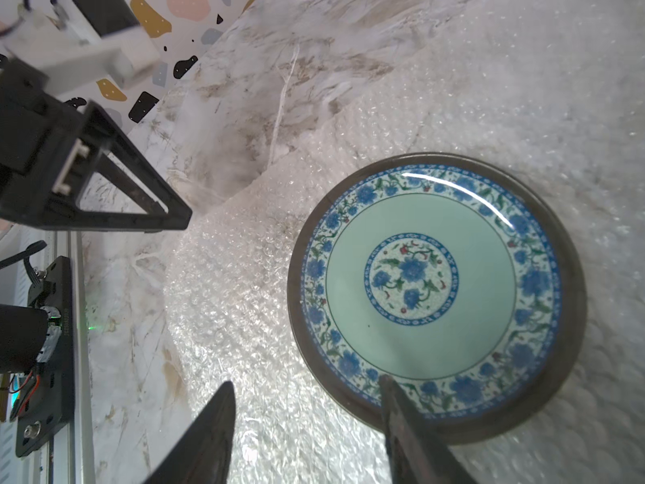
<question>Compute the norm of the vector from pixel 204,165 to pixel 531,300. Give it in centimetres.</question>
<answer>30.4 centimetres</answer>
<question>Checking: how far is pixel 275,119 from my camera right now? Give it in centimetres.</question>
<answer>27.6 centimetres</answer>
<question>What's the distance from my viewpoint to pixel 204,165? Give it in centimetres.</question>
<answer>29.7 centimetres</answer>
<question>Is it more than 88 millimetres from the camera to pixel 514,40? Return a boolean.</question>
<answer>true</answer>
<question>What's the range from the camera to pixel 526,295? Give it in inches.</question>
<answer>5.6 inches</answer>
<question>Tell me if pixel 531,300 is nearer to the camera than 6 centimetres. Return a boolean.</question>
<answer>false</answer>
